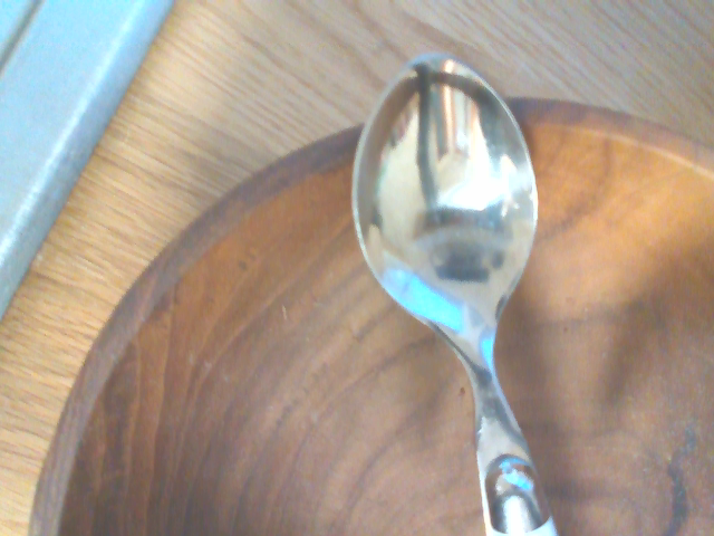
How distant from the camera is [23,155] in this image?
0.163 meters

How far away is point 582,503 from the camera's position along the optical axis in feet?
0.551

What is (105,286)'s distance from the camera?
169mm

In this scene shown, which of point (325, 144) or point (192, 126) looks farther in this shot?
point (192, 126)

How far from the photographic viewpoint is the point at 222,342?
148 millimetres

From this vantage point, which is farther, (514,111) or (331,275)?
(331,275)

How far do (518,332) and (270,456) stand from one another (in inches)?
2.63

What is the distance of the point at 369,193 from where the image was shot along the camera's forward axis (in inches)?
4.83

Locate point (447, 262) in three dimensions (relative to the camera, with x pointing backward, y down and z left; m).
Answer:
(-0.128, 0.000, -0.017)

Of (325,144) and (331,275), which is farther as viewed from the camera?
(331,275)

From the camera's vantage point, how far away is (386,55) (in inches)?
7.02

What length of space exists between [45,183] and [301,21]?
2.97 inches

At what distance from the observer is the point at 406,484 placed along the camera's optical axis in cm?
16.6

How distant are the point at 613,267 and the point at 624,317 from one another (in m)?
0.014

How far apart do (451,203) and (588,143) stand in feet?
0.098

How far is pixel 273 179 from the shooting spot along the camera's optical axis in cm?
12.0

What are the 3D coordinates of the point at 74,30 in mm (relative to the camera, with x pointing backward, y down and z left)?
(-166, -56, 69)

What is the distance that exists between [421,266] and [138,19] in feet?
0.324

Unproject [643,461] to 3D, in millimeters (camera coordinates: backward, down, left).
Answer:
(-168, 49, -70)

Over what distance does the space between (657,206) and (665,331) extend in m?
0.037

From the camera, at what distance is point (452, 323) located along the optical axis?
0.131 meters
